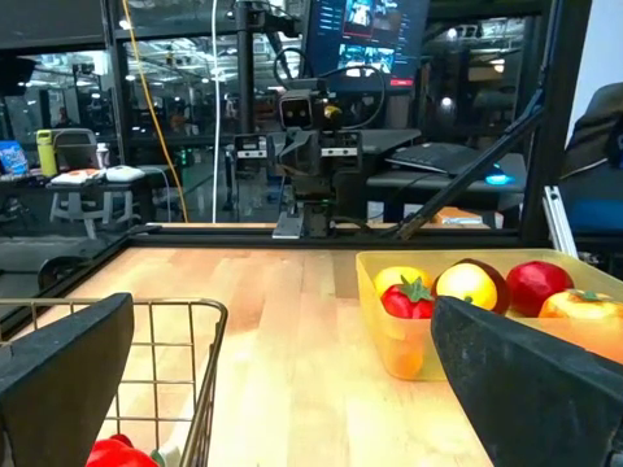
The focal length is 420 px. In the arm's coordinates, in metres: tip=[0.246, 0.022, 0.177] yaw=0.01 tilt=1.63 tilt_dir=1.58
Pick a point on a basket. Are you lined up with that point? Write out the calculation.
Basket: pixel (155, 391)
Where the gripper would land, going straight down: below the image
Gap right in the image ~ -0.098 m
Gap up in the image ~ 0.205 m
Image right, in the arm's axes = (cos(yaw), sin(yaw)) = (cos(0.01), sin(0.01)) = (1.000, 0.010)
Image up, in the arm's axes = (-sin(yaw), cos(yaw)) = (-0.010, 1.000)
Move = gap right * image right + gap up * image up = -0.098 * (1.000, 0.010) + 0.205 * (-0.010, 1.000) = (-0.100, 0.204) m
Target = tip + move = (0.246, 0.022) + (-0.100, 0.204) = (0.146, 0.226) m
Length of the move = sqrt((-0.100)**2 + 0.204**2) = 0.227 m
Lined up (within 0.02 m)? 0.227 >= 0.02, so no
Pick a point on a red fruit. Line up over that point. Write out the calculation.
Red fruit: pixel (537, 279)
Where the gripper would land, going straight down: below the image
Gap right in the image ~ 0.261 m
Gap up in the image ~ 0.273 m
Image right, in the arm's axes = (cos(yaw), sin(yaw)) = (cos(0.01), sin(0.01)) = (1.000, 0.010)
Image up, in the arm's axes = (-sin(yaw), cos(yaw)) = (-0.010, 1.000)
Move = gap right * image right + gap up * image up = 0.261 * (1.000, 0.010) + 0.273 * (-0.010, 1.000) = (0.258, 0.276) m
Target = tip + move = (0.246, 0.022) + (0.258, 0.276) = (0.504, 0.298) m
Length of the move = sqrt(0.258**2 + 0.276**2) = 0.378 m
Lined up before moving (within 0.02 m)? 0.378 >= 0.02, so no
